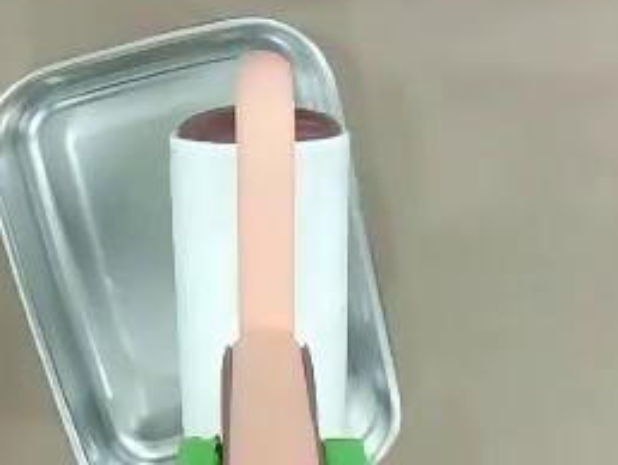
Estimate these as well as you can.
Q: Check the photo: how much farther is the surface at 429,396 than the surface at 147,94? Use a full sentence.
A: Relative to the camera, the surface at 429,396 is deeper than the surface at 147,94 by 3.4 in.
Q: camera to the lint roller seen at 267,250 longer than camera to the steel pan seen at 61,228? Write 1 for yes and 0 for no.
A: 0
Q: How far into the scene is the surface at 475,53, counting from the camera? Use a full sentence.
A: The surface at 475,53 has a depth from the camera of 14.8 in.
Q: What's the spatial distance between the surface at 147,94 and the lint roller seen at 267,250? Reply in plain English.
A: Straight-line distance, the surface at 147,94 to the lint roller seen at 267,250: 6.6 in.
Q: What is the distance between the camera and the surface at 85,214? Use a full sentence.
A: The range from the camera to the surface at 85,214 is 12.9 in.
